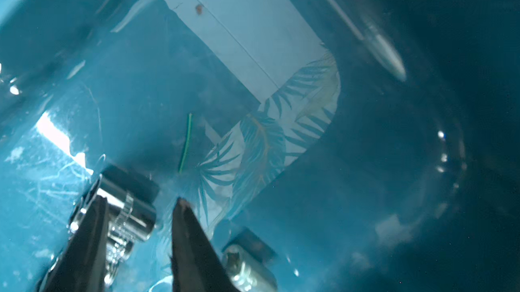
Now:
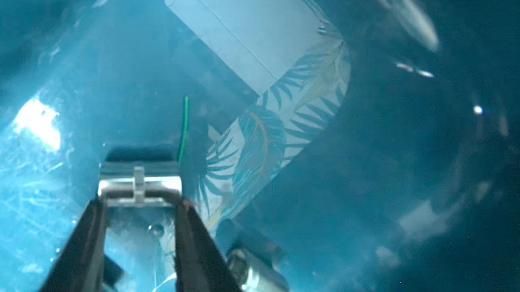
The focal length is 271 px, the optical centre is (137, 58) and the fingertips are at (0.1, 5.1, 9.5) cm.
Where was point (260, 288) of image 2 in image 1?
[251, 281]
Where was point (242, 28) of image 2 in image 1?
[249, 42]
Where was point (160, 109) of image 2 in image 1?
[166, 118]
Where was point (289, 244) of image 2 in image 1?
[277, 244]
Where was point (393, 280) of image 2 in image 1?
[365, 281]
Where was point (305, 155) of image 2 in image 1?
[300, 163]
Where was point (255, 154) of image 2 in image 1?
[255, 160]
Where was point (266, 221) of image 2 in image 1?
[258, 222]
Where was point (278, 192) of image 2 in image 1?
[273, 196]
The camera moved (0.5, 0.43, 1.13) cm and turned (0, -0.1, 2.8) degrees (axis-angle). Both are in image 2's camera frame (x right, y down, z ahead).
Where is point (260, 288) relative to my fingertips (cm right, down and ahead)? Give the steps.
Match in image 1: (251, 281)
Lens distortion: small
Without the rotation = (251, 281) rotated by (0, 0.1, -2.8) degrees = (262, 275)
Shift in y = 275 - 288 = -13 px
Pixels from centre = 275 - 58 = 217 px
Depth = (focal length * move down - pixels from centre * move ahead) / shift = (271 * 0.43 - 217 * 1.13) / (-13) = (116.53 - 245.21) / (-13) = -128.68 / (-13) = 9.9 cm
Right of the camera ≈ 4.5 cm
Down from the camera ≈ 7.8 cm
Offset = (right, down, depth) - fingertips = (4.5, 7.8, 9.9) - (0.1, 5.1, 9.5) = (4.4, 2.7, 0.4) cm
Between the fingers? no
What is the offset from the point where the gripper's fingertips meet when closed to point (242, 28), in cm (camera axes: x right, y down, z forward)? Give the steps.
Match in image 1: (249, 42)
Lens distortion: small, but non-square pixels can throw off triangulation
Depth ≈ 8.5 cm
Right of the camera = (x - centre x) * depth / focal length = (242 - 137) * 8.5 / 271 = 3.3 cm
Down from the camera = (y - centre y) * depth / focal length = (28 - 58) * 8.5 / 271 = -0.9 cm
Offset = (right, down, depth) - fingertips = (3.3, -0.9, 8.5) - (0.1, 5.1, 9.5) = (3.2, -6.0, -1.0) cm
Between the fingers? no
